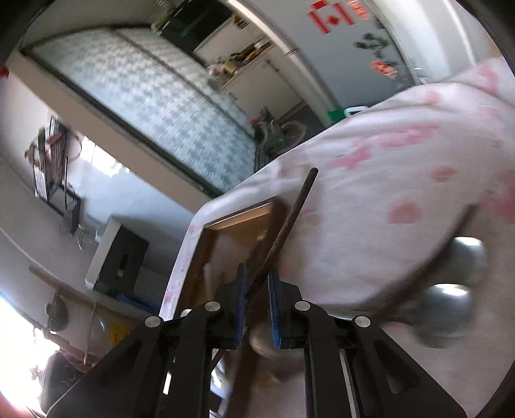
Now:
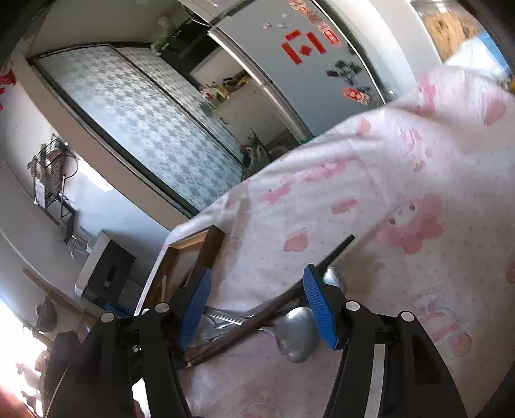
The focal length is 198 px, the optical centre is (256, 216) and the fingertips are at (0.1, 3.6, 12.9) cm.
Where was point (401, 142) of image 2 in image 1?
[479, 116]
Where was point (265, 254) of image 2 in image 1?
[363, 228]
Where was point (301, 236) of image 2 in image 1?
[406, 205]
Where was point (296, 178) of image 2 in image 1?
[373, 143]
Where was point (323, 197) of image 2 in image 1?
[417, 164]
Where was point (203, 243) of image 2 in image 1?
[267, 219]
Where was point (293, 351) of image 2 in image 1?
[440, 334]
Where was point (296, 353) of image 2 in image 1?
[443, 337]
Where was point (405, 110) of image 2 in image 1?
[474, 87]
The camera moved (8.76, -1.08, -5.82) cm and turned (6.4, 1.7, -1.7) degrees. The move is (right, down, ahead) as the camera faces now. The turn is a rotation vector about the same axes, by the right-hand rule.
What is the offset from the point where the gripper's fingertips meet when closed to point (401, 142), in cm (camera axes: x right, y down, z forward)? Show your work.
In image 1: (479, 116)
Lens distortion: too large to triangulate
Depth by eye ≈ 16.4 cm
Right of the camera ≈ 15.9 cm
Down from the camera ≈ -8.2 cm
From the fingertips = (right, down, depth) - fingertips = (15.9, -8.2, 16.4) - (0.1, 3.6, 12.9) = (15.8, -11.8, 3.5) cm
Is that point where the fingertips would close? no
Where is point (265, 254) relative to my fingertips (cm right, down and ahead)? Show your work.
In image 1: (363, 228)
Lens distortion: too large to triangulate
Depth by eye ≈ 22.8 cm
Right of the camera = (x - centre x) · depth / focal length = (265 - 256) · 22.8 / 198 = 1.0 cm
Down from the camera = (y - centre y) · depth / focal length = (254 - 216) · 22.8 / 198 = 4.4 cm
From the fingertips = (right, down, depth) - fingertips = (1.0, 4.4, 22.8) - (0.1, 3.6, 12.9) = (0.9, 0.8, 9.9) cm
Is that point where the fingertips would close? no
